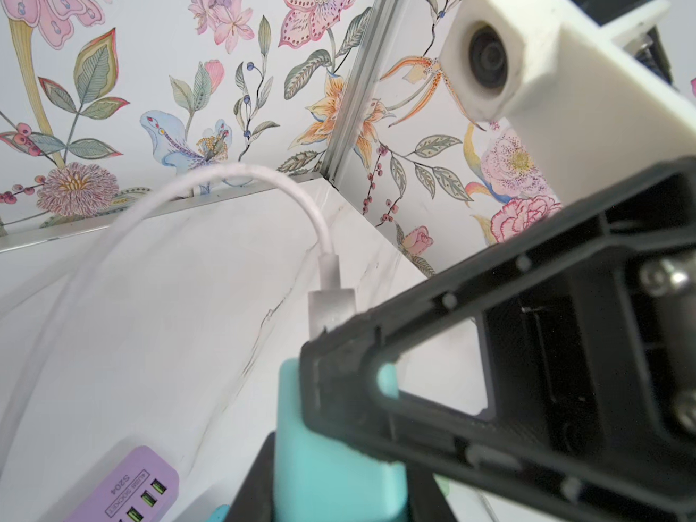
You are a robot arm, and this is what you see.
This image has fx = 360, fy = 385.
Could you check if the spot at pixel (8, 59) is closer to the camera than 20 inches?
Yes.
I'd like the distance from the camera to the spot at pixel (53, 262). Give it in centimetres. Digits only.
41.4
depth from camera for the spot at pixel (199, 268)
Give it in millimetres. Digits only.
480
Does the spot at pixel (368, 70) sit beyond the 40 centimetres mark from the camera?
Yes.
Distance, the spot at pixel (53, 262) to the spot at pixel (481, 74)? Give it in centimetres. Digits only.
49.4
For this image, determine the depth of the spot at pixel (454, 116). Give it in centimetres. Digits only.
59.7
